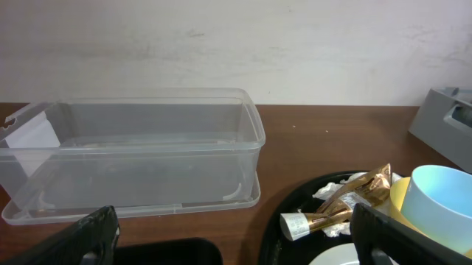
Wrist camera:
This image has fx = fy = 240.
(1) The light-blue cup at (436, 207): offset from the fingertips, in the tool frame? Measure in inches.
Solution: 7.4 inches to the right / 3.4 inches down / 3.8 inches forward
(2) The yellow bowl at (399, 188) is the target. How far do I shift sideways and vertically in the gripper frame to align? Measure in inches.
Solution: 8.1 inches to the right / 4.8 inches down
